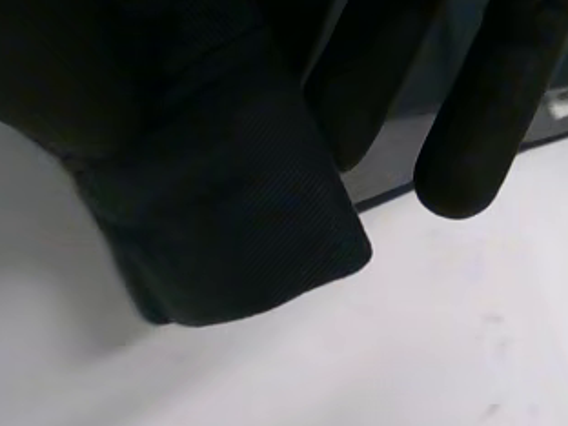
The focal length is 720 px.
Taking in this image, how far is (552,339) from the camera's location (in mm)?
308

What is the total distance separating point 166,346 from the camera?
20.4 cm

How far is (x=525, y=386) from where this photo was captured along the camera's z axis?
0.960 feet

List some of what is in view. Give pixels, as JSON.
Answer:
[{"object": "cloth", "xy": [224, 221]}]

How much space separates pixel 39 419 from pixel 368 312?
0.118 meters

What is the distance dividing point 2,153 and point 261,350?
9.6 centimetres

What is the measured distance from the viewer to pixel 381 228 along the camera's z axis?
26.3 cm

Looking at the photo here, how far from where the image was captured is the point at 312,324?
23.6cm

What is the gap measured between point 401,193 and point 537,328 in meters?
0.089

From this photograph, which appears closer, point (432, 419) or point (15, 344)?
point (15, 344)

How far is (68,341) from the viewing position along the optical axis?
0.616ft

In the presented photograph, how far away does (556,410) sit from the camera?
30.1 centimetres

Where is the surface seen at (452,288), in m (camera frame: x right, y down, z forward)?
(0.064, 0.029, 0.279)

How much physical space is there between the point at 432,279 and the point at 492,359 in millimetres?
42

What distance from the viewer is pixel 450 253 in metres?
0.281

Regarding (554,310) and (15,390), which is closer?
(15,390)

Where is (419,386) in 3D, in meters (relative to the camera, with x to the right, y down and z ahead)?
(0.048, 0.061, 0.259)
